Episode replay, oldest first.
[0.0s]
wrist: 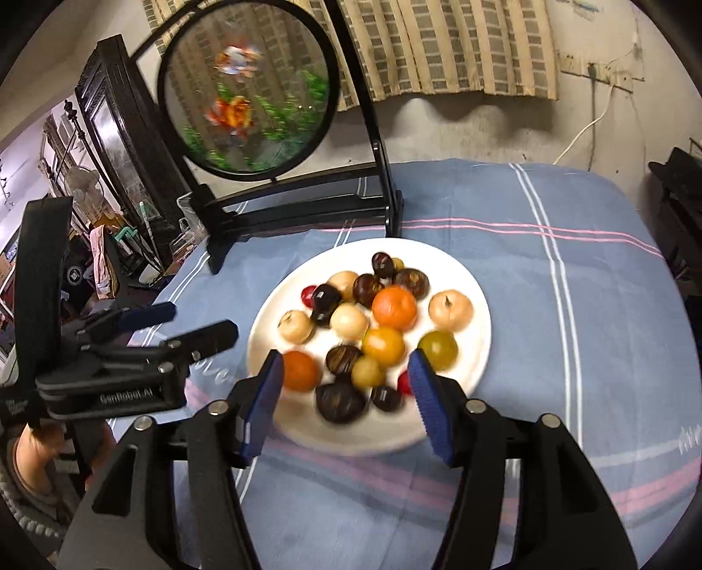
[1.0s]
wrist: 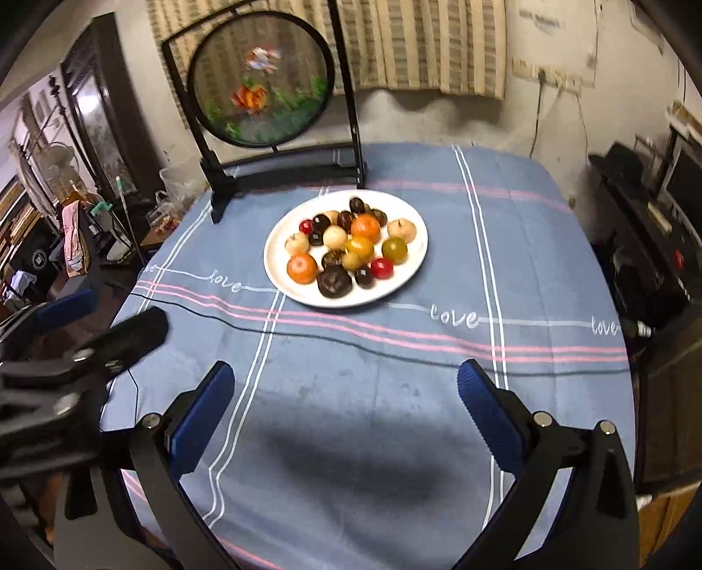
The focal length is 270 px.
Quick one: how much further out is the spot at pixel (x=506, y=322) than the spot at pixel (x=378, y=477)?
7.8 cm
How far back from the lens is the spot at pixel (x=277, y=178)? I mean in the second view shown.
55.5 cm
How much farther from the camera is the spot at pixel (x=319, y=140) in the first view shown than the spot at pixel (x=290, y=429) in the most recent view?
4.7 cm
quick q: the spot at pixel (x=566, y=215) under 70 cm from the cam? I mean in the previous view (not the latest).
yes
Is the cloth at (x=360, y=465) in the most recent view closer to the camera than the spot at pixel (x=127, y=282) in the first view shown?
yes
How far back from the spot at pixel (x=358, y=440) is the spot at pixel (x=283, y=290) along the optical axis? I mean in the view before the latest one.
13.9 cm
